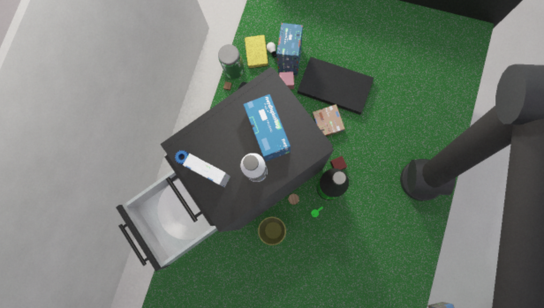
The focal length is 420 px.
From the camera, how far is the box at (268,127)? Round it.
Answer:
0.9 m.
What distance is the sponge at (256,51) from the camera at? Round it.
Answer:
1.4 m.
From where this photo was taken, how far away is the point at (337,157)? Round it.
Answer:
1.3 m.
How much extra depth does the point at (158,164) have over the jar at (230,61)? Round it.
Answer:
0.8 m.
